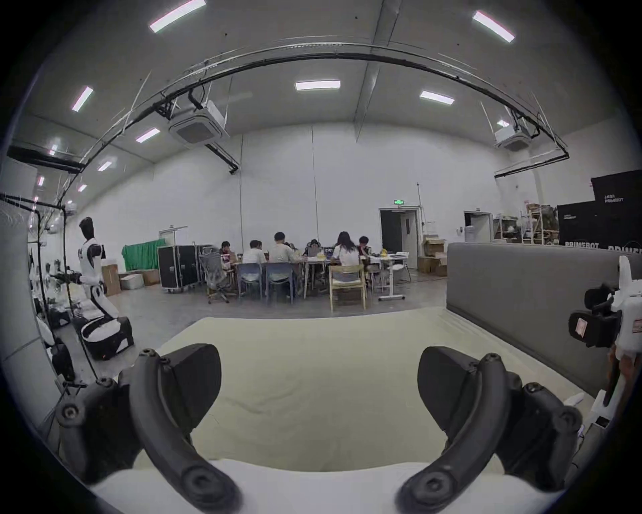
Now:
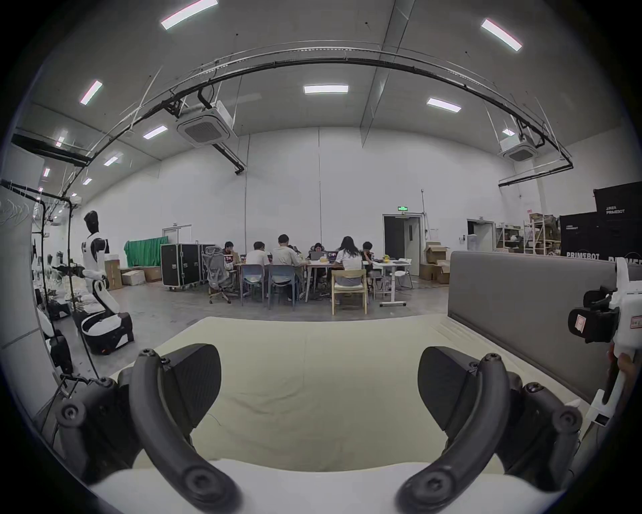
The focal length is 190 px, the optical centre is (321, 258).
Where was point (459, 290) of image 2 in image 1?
[458, 283]
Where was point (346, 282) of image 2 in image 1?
[343, 278]
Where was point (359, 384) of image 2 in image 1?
[357, 381]
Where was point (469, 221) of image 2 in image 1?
[466, 213]
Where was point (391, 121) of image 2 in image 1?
[384, 115]
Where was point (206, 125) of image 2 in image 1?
[198, 125]
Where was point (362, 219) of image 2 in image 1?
[358, 214]
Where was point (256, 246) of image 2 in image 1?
[252, 245]
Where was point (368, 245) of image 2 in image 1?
[365, 239]
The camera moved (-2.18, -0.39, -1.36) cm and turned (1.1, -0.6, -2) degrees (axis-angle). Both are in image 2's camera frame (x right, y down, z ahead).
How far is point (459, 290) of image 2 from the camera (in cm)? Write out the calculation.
In image 1: (458, 283)
Lens distortion: too large to triangulate
Depth ≈ 114.9 cm
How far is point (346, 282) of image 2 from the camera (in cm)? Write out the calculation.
In image 1: (343, 278)
Lens distortion: small
Without the rotation = (343, 278) rotated by (-1.1, 0.6, 2) degrees = (344, 283)
Parallax in x = 344 - 346 = -2 px, too small to triangulate
Depth ≈ 299.6 cm
